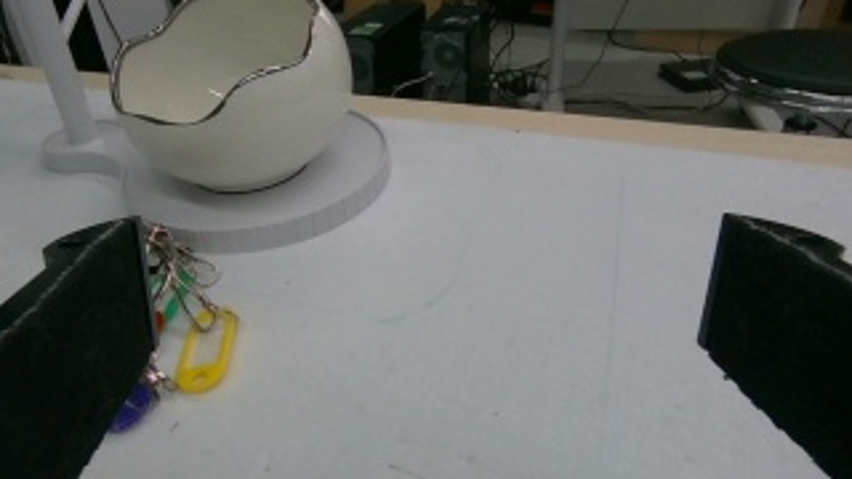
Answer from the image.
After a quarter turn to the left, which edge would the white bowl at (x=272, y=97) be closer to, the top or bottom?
bottom
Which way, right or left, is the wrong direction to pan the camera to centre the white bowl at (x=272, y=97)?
right
